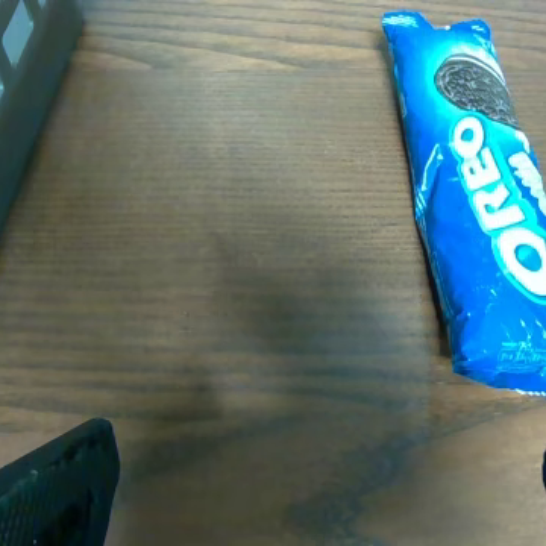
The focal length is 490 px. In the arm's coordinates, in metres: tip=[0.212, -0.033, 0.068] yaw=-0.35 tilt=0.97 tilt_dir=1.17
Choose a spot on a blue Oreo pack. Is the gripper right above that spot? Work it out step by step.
Blue Oreo pack: at (484, 219)
Going straight down, the gripper lands at: (305, 491)
Error right in the image ≈ 0.066 m
Error up in the image ≈ 0.096 m
Image right, in the arm's axes = (cos(yaw), sin(yaw)) = (cos(-0.35), sin(-0.35)) = (0.939, -0.343)
Image up, in the arm's axes = (-sin(yaw), cos(yaw)) = (0.343, 0.939)
Move = error right × image right + error up × image up = 0.066 × (0.939, -0.343) + 0.096 × (0.343, 0.939) = (0.095, 0.068) m
Goal = tip + move = (0.212, -0.033) + (0.095, 0.068) = (0.307, 0.035) m
Distance to move = √(0.095² + 0.068²) = 0.117 m
Lined up (within 0.02 m)? 0.117 ≥ 0.02, so no
